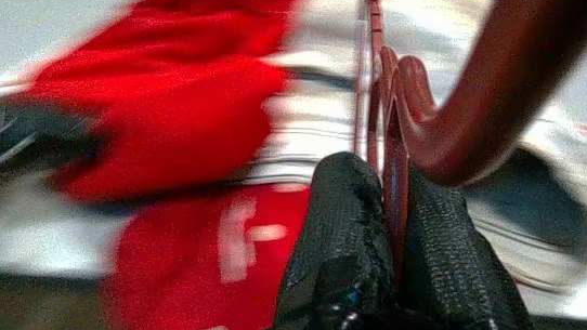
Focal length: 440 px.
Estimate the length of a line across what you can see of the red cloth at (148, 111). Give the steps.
True size ≈ 21.3 cm
Edge pixels: (57, 176), (288, 14)
Size in pixels = √((288 − 57)² + (176 − 14)²) = 282 px
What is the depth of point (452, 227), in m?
0.07
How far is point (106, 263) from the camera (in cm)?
22.8
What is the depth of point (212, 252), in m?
0.22
